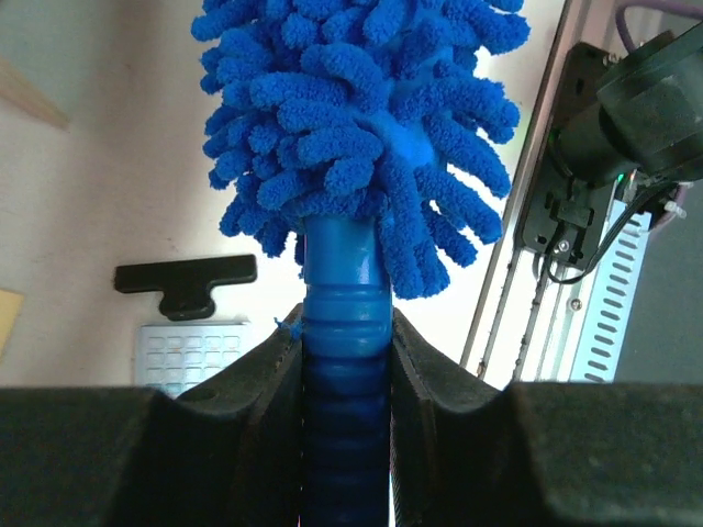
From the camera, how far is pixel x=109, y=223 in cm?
31.6 cm

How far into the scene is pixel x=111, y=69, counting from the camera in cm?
32.9 cm

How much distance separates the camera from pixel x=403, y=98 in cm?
10.2 cm

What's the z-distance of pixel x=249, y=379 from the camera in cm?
8.6 cm

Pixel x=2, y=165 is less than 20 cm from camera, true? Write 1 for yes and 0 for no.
0

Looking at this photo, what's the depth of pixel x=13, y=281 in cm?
30.2 cm

